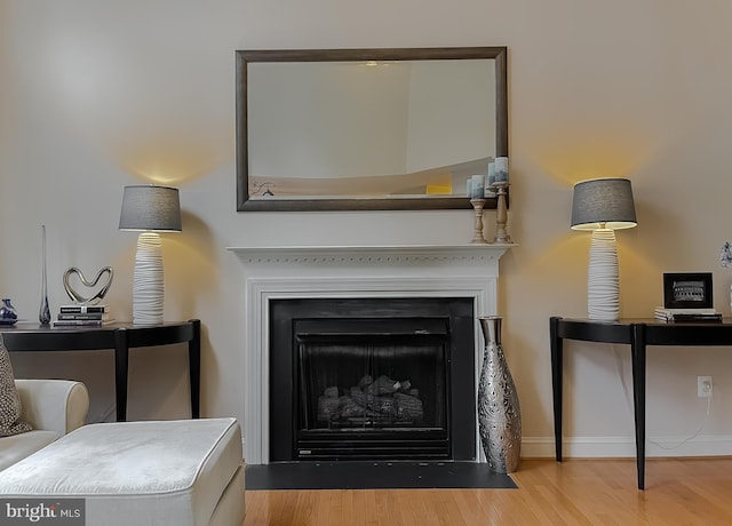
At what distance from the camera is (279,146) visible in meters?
3.06

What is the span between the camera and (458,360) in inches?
118

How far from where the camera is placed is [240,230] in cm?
307

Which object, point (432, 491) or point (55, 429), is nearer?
point (55, 429)

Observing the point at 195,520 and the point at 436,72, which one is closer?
the point at 195,520

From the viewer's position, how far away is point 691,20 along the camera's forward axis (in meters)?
3.06

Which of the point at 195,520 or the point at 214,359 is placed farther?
the point at 214,359

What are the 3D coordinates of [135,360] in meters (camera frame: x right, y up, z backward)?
(-1.25, -0.53, -3.08)

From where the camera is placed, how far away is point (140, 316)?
287 centimetres

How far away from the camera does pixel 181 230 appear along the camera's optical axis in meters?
2.98

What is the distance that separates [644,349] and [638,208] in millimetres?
896

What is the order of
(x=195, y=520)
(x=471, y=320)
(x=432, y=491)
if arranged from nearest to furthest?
(x=195, y=520) → (x=432, y=491) → (x=471, y=320)

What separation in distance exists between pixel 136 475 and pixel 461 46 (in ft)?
8.47

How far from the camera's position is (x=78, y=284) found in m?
3.05

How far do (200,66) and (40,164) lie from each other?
102 centimetres

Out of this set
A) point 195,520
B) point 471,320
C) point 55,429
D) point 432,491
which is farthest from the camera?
point 471,320

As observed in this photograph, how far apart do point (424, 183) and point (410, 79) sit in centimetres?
57

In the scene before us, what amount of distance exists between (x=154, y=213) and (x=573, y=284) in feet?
7.21

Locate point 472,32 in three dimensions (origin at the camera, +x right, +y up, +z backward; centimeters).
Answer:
(58, 125, -306)

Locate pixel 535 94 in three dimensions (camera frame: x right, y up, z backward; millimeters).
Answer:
(918, 912, -3066)

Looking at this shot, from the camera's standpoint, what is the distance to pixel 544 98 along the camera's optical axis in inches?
121

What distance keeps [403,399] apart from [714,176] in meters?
2.06

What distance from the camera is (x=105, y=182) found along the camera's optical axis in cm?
309
